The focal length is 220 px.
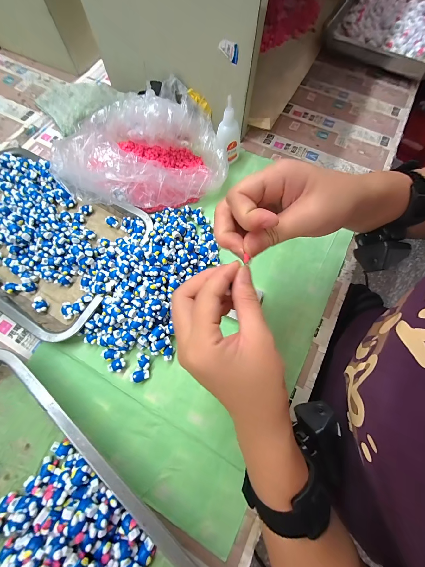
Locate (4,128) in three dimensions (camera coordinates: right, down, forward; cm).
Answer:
(-38.9, -29.0, 40.4)

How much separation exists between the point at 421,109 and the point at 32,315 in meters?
1.141

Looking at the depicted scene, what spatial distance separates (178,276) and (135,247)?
0.213ft

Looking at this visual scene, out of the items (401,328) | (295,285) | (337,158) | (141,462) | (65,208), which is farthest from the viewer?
(337,158)

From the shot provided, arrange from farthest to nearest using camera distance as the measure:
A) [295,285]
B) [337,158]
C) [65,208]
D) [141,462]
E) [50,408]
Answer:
[337,158], [65,208], [295,285], [141,462], [50,408]

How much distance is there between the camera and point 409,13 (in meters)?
0.453

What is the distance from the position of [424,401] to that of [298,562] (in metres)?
0.157

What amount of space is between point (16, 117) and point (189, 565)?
0.702 metres

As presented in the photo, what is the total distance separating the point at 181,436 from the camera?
9.57 inches

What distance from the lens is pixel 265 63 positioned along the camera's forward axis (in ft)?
1.422

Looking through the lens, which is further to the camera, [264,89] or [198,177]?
[264,89]

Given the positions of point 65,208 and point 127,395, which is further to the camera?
point 65,208

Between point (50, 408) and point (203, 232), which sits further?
point (203, 232)

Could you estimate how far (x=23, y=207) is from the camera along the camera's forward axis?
0.323 meters

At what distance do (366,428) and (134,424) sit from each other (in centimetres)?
22.8

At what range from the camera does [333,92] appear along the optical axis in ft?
1.407

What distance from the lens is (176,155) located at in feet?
1.174

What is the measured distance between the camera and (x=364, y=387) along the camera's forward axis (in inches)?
6.76

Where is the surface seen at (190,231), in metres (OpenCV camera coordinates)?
(-0.032, -0.077, 0.318)

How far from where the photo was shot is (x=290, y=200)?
0.537 ft

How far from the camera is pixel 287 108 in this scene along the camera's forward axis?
16.48 inches

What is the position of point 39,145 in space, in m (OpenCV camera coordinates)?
(-0.313, -0.249, 0.391)

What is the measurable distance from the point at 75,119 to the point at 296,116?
400 mm
